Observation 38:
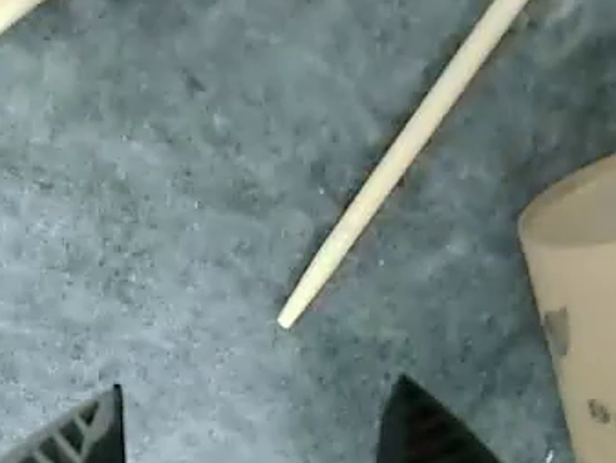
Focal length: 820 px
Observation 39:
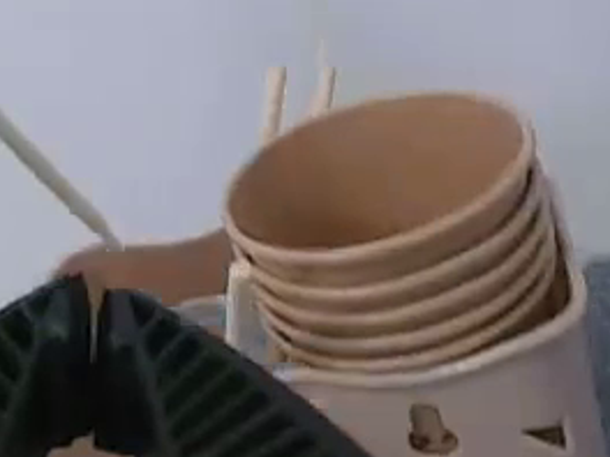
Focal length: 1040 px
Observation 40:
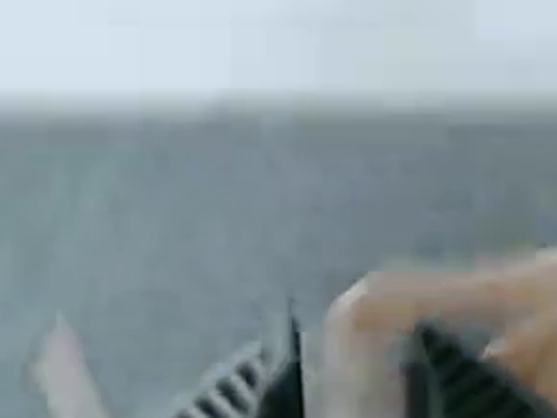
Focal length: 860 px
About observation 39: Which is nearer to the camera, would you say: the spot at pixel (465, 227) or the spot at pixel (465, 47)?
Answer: the spot at pixel (465, 227)
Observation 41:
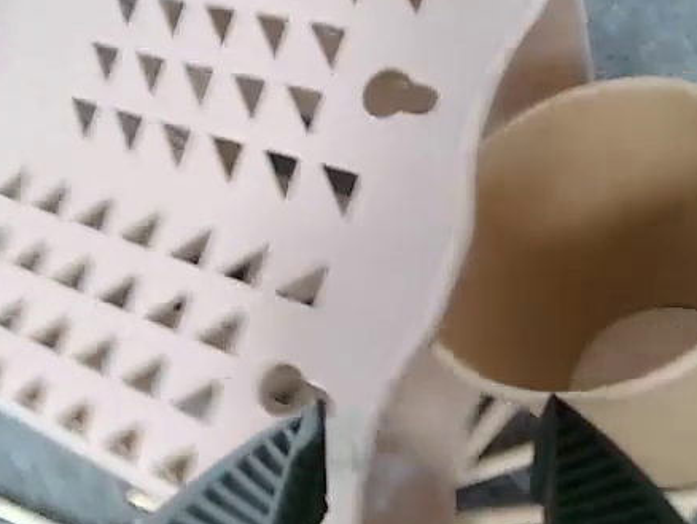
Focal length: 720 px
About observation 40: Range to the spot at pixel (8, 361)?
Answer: around 13.7 in
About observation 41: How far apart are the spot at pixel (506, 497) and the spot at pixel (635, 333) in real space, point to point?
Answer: around 2.5 in
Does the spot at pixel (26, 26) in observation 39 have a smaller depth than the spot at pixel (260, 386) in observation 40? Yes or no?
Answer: no
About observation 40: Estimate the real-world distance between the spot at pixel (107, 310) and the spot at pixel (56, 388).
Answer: around 1.4 in
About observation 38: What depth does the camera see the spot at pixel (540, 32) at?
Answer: around 7.3 in
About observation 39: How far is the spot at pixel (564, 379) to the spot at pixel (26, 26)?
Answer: around 14.0 in
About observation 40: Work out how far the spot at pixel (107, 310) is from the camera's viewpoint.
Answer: around 14.3 in
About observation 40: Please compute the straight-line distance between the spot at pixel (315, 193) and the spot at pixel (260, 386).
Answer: around 11.2 in
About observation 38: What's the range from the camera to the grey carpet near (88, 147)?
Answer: around 7.1 in
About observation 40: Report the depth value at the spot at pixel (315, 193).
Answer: around 15.7 in
